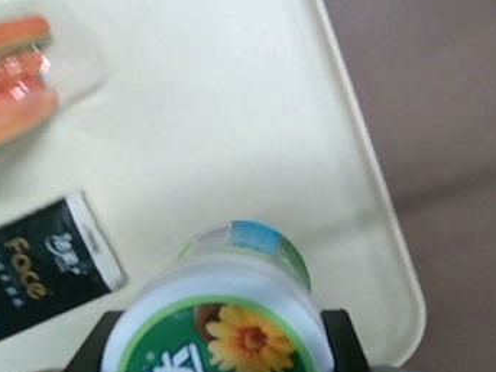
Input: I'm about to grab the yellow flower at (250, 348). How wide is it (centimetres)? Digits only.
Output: 1.6
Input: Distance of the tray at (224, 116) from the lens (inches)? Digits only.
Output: 11.5
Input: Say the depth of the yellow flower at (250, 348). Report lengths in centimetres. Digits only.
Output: 12.4
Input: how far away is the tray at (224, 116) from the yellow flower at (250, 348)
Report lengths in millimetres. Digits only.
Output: 180
